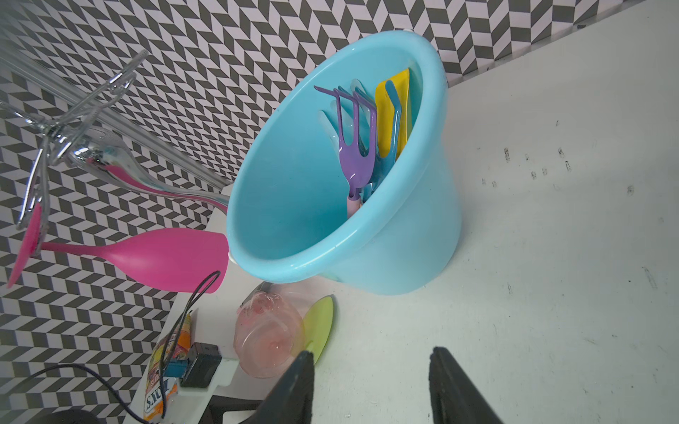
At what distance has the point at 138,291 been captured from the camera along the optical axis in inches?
22.98

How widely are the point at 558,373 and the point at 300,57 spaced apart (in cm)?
52.1

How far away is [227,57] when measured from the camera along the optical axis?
43.9 cm

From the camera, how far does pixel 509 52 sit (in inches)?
14.35

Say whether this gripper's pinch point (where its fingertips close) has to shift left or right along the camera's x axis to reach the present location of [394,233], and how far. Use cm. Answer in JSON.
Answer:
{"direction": "right", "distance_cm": 2.2}

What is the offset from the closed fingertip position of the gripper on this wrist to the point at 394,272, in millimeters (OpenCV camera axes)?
(29, -8, 117)

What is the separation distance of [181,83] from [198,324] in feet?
1.56

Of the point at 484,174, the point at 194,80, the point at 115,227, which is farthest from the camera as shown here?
the point at 115,227

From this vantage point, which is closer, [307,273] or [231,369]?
[307,273]

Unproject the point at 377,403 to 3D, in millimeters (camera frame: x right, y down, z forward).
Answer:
(23, 182, 253)

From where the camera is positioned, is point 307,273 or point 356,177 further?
point 356,177

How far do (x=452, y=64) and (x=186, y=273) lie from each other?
492mm

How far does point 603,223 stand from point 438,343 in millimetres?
186

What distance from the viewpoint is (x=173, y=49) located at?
0.44 metres

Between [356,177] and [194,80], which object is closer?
[356,177]

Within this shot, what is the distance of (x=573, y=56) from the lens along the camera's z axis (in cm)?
30.1

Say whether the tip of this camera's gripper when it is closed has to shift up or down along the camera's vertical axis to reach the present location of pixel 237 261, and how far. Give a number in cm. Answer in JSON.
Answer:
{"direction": "up", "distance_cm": 2.2}

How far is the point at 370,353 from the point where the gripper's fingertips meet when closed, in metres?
0.21

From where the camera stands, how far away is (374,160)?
0.23m

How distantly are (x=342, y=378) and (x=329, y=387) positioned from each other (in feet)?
0.07

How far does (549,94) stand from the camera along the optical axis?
29.6cm

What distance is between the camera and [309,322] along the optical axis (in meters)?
0.34

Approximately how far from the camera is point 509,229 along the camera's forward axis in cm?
25.7

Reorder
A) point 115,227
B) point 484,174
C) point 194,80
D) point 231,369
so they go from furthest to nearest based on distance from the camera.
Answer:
point 115,227 > point 194,80 > point 484,174 > point 231,369

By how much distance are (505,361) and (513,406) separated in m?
0.03

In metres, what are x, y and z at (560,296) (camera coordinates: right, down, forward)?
(0.182, 0.063, 0.211)

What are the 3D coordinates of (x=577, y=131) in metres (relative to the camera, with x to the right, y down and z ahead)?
(0.246, -0.094, 0.263)
